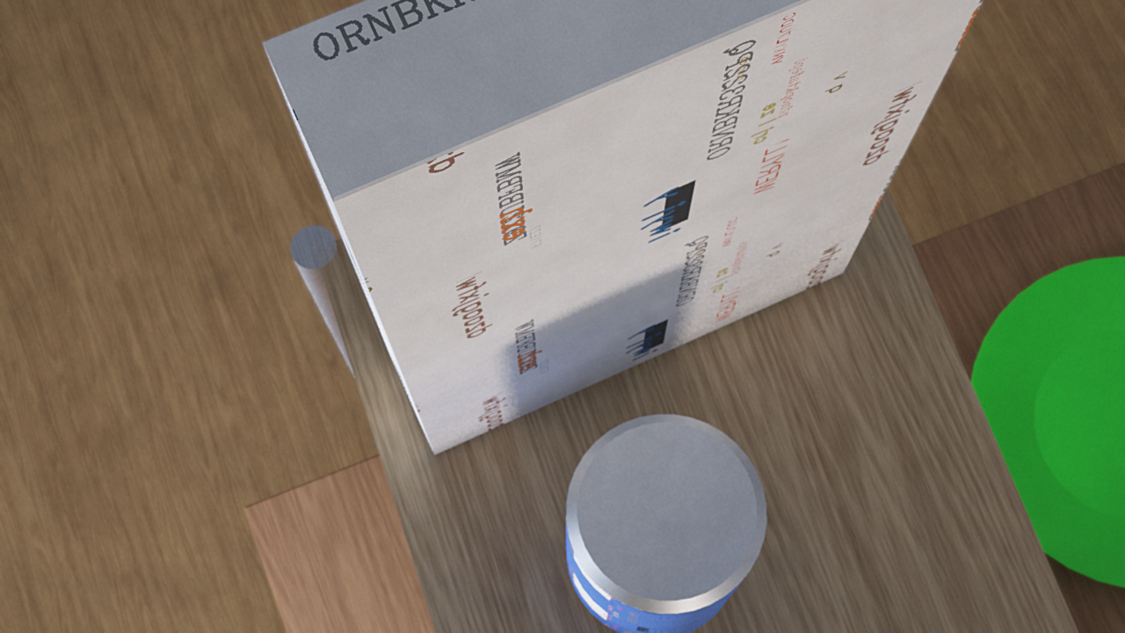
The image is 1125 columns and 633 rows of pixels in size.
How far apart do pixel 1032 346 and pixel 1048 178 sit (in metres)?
1.032

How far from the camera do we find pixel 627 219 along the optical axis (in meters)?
0.525

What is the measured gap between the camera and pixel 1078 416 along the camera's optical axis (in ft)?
4.151

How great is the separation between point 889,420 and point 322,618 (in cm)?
63.8

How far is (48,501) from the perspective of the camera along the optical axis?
2116mm

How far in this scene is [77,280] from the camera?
2.203 meters

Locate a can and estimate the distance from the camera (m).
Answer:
(663, 524), 0.589 m

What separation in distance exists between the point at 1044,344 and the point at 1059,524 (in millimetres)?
144

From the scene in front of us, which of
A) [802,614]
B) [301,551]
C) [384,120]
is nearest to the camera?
[384,120]

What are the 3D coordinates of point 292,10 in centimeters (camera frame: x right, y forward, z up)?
(-38.8, 231.9, 44.0)

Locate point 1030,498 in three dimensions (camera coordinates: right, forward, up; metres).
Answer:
(0.359, 1.236, -0.140)

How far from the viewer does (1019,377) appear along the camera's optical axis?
126.9 cm

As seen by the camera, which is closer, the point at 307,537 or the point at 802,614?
the point at 802,614

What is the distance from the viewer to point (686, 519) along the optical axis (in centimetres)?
58.9

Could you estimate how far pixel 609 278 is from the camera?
1.893ft

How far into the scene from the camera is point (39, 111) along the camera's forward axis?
227.6 centimetres

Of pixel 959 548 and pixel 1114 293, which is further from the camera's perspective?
pixel 1114 293

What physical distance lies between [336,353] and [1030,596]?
1.567 metres
